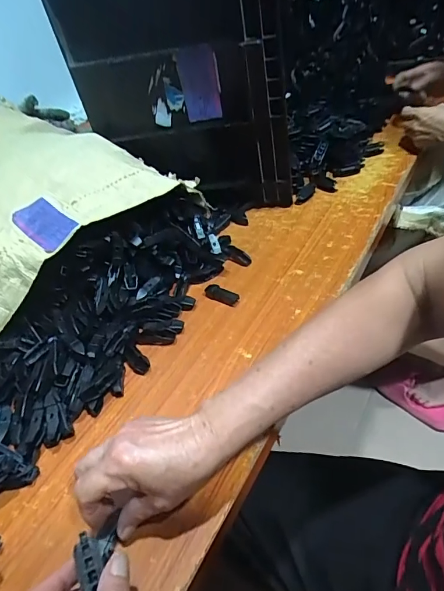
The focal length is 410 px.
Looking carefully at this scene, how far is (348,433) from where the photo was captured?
1.052 m

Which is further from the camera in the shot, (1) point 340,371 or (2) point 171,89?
(2) point 171,89

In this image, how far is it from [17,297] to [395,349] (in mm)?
430

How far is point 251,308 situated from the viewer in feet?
1.793

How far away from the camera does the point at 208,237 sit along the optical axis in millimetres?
636

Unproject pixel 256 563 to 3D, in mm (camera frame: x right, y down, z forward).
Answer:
(41, 317, 490)

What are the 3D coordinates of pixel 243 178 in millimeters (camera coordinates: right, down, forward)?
(35, -192, 683)

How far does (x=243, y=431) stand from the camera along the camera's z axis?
34.2 cm

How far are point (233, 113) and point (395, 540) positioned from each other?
1.854 ft

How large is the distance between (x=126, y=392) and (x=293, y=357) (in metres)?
0.225

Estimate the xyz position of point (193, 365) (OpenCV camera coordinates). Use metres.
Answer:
(-0.035, 0.084, 0.497)

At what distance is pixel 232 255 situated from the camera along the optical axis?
618mm

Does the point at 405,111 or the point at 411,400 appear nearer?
the point at 405,111

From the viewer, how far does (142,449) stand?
33.2 cm

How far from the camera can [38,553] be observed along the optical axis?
371mm

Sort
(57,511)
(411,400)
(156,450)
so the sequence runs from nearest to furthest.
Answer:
(156,450), (57,511), (411,400)

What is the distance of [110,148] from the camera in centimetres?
62.0

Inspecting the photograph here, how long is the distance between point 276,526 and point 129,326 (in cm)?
30.2

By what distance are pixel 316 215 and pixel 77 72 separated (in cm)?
41.3

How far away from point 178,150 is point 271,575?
598mm

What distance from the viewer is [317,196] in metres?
0.703

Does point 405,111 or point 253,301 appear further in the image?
point 405,111

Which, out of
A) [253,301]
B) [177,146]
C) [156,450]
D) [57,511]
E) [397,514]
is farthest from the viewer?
[177,146]
